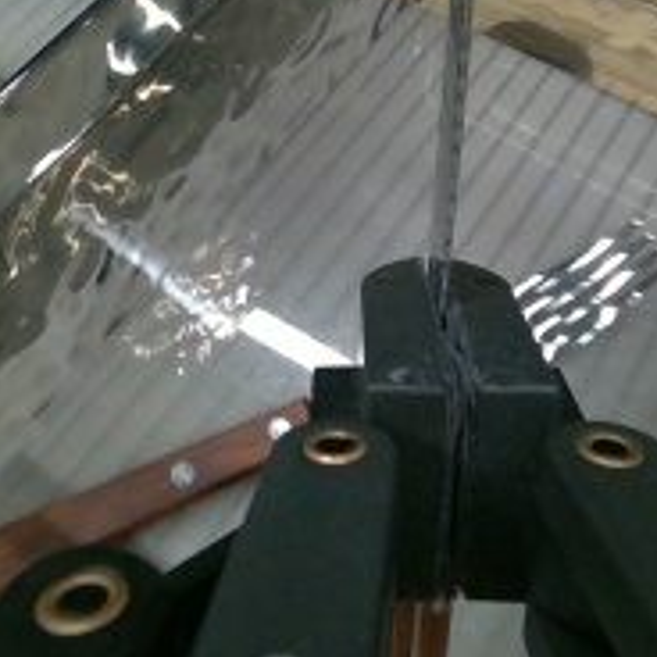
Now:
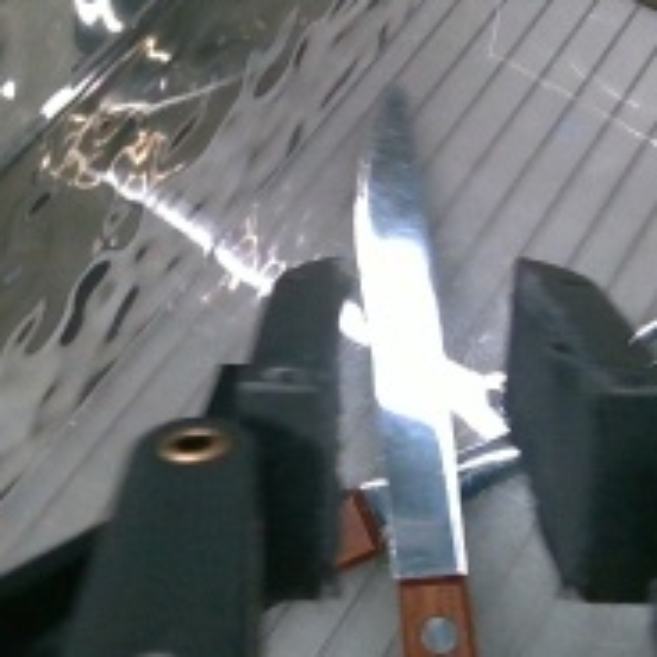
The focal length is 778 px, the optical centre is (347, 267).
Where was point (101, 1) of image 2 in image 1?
[127, 52]
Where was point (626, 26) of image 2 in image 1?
[516, 71]
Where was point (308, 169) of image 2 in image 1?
[274, 175]
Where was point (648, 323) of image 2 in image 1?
[523, 282]
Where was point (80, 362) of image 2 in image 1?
[105, 305]
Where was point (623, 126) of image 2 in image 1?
[510, 143]
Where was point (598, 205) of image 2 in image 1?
[489, 199]
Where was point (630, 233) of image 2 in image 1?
[513, 219]
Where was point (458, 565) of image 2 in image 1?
hidden
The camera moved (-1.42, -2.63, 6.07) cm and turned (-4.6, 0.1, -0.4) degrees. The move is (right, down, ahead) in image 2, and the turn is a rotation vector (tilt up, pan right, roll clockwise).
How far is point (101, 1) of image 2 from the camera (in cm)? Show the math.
In image 1: (127, 52)
Lens distortion: small
Corrected for the turn = (127, 52) rotated by (4.6, -0.1, 0.4) degrees = (122, -19)
Disparity in x = 122 − 101 = 21 px
Pixels from centre = 122 − 347 = -225 px
Depth = (focal length × move right − pixels from centre × move ahead) ÷ disparity = (778 × (-1.42) − (-225) × 6.07) ÷ 21 = (-1104.76 − (-1365.75)) ÷ 21 = 260.99 ÷ 21 = 12.4 cm
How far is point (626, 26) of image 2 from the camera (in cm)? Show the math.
In image 1: (516, 71)
Lens distortion: small
Corrected for the turn = (516, 71) rotated by (4.6, -0.1, 0.4) degrees = (520, 4)
Disparity in x = 520 − 626 = -106 px
Pixels from centre = 520 − 347 = 173 px
Depth = (focal length × move right − pixels from centre × move ahead) ÷ disparity = (778 × (-1.42) − 173 × 6.07) ÷ (-106) = (-1104.76 − 1050.11) ÷ (-106) = -2154.87 ÷ (-106) = 20.3 cm
